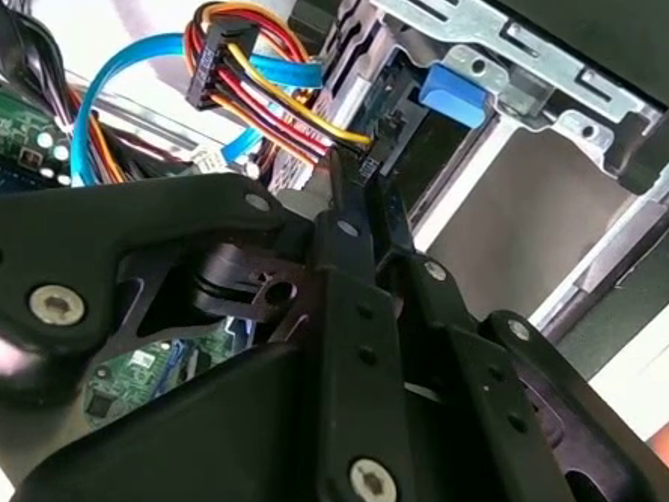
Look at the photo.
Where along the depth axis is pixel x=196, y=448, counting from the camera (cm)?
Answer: About 6.8 centimetres.
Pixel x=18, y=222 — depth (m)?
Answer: About 0.077 metres.
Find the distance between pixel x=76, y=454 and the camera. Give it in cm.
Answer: About 6.1 centimetres.
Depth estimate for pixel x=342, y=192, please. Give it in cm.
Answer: About 13.5 centimetres.
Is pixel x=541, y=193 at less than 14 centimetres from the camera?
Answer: No.
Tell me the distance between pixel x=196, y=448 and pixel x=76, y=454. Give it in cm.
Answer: About 1.3 centimetres.
